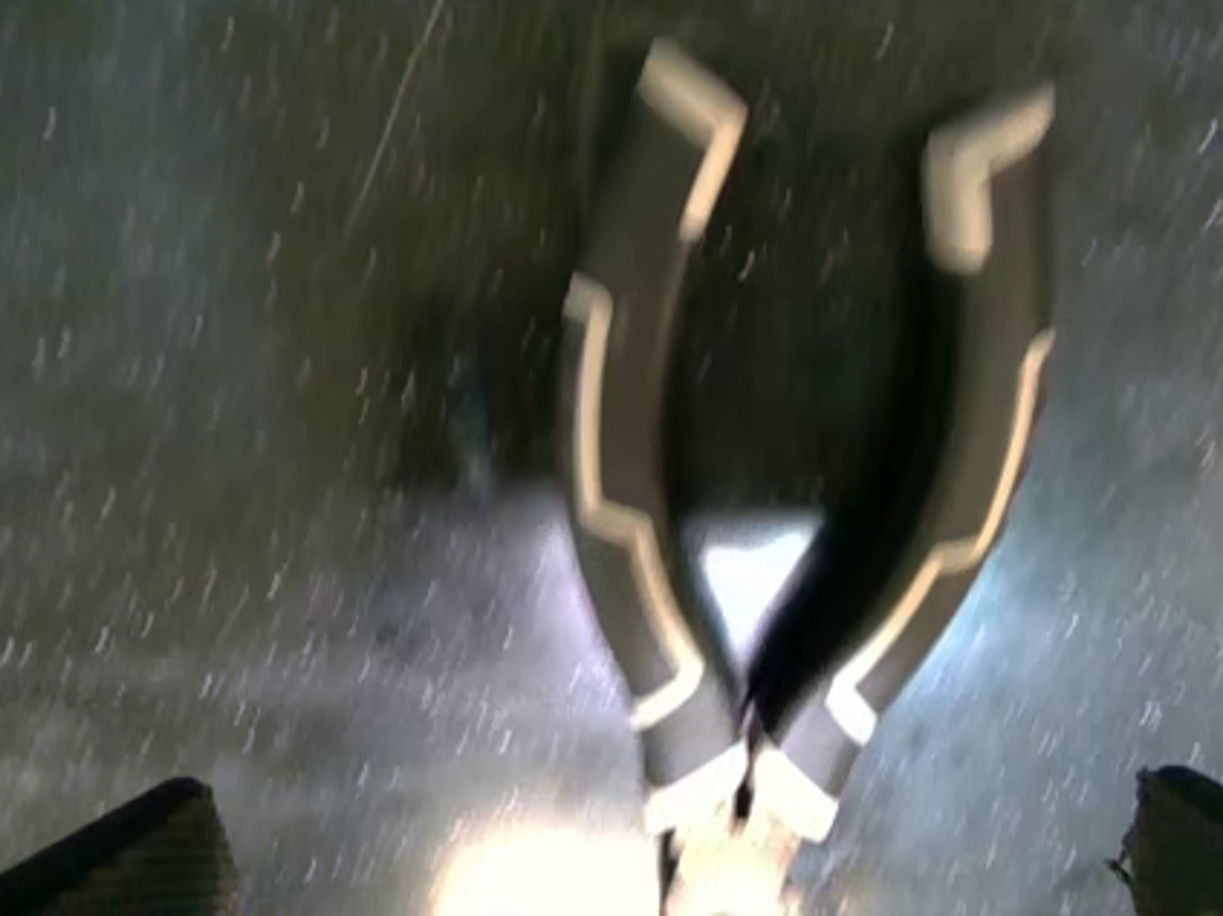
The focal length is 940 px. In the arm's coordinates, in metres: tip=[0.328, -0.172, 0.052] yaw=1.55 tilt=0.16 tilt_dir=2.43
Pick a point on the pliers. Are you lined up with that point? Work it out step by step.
Pliers: at (750, 738)
Going straight down, the gripper lands at: (650, 698)
Gap right in the image: about 0.014 m
Gap up in the image: about -0.011 m
Image right, in the arm's axes = (cos(yaw), sin(yaw)) = (cos(1.55), sin(1.55)) = (0.021, 1.000)
Image up, in the arm's axes = (-sin(yaw), cos(yaw)) = (-1.000, 0.021)
Move = gap right * image right + gap up * image up = 0.014 * (0.021, 1.000) + (-0.011) * (-1.000, 0.021) = (0.011, 0.014) m
Goal = tip + move = (0.328, -0.172) + (0.011, 0.014) = (0.339, -0.158) m
Distance to move = sqrt(0.011^2 + 0.014^2) = 0.018 m
Lined up (within 0.02 m)? 0.018 < 0.02, so yes
